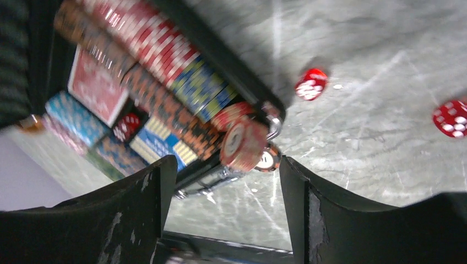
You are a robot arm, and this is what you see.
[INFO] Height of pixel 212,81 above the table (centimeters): 3.7
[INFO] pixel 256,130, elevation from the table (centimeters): 5.0
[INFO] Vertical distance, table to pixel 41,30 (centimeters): 4.0
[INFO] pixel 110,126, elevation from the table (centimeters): 2.5
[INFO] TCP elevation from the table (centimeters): 8.6
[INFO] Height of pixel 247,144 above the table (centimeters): 6.3
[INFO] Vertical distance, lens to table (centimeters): 17.9
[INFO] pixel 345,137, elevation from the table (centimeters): 0.0
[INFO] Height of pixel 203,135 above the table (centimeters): 4.2
